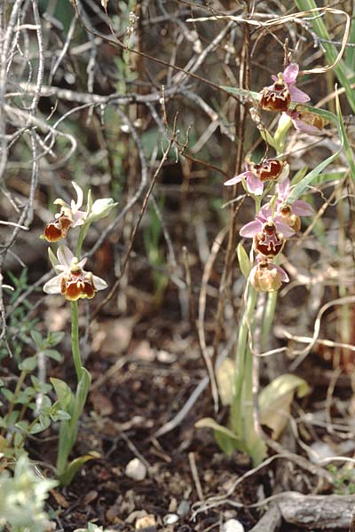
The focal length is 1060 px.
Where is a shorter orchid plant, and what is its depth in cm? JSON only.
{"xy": [74, 291], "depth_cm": 51.7}
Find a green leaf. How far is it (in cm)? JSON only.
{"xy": [280, 401], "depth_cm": 63.5}
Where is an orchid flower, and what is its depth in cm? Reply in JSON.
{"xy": [73, 277], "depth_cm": 51.8}
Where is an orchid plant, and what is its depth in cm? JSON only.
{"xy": [265, 247], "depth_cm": 51.7}
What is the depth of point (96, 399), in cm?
67.7
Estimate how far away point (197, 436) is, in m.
0.645
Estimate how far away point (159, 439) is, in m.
0.651
